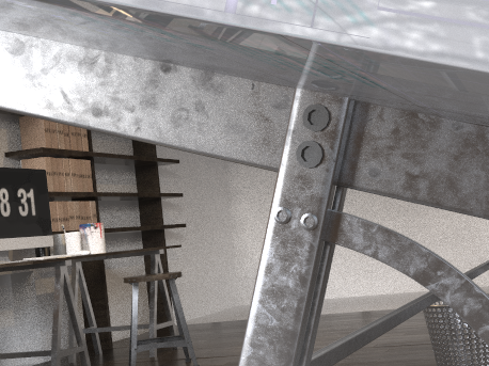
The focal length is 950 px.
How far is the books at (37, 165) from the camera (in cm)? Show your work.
Edges: (48, 157), (48, 190)
Physical size: about 20.9 cm
Size in pixels = 190 - 157 = 33 px
Distance = focal length * physical size / size in pixels = 950 * 20.9 / 33 = 601.7 cm
